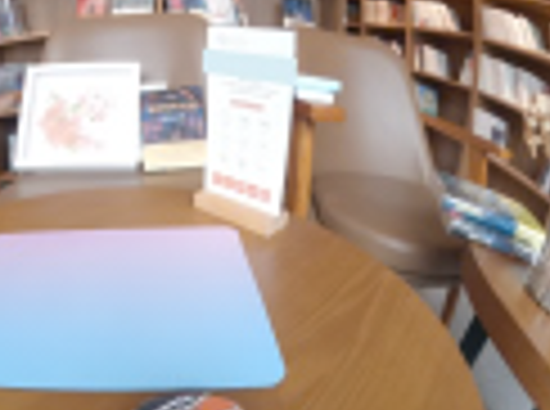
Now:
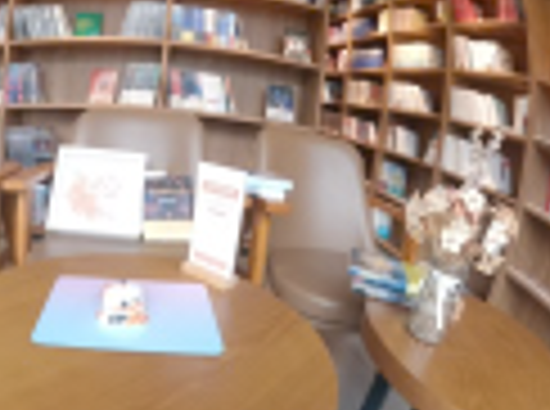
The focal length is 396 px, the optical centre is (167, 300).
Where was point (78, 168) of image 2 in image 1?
[54, 89]
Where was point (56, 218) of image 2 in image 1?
[27, 154]
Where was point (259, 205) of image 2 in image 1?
[300, 109]
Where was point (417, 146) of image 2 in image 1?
[448, 66]
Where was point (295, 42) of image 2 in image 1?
out of view
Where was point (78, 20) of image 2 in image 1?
out of view
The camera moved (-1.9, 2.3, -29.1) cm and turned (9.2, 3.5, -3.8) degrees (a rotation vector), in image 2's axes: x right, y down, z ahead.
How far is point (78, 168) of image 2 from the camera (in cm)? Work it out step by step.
Same point in image 1: (54, 89)
Lens distortion: too large to triangulate
Depth ≈ 118.4 cm
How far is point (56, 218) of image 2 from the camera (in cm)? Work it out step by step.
Same point in image 1: (27, 154)
Lens distortion: too large to triangulate
Depth ≈ 116.5 cm
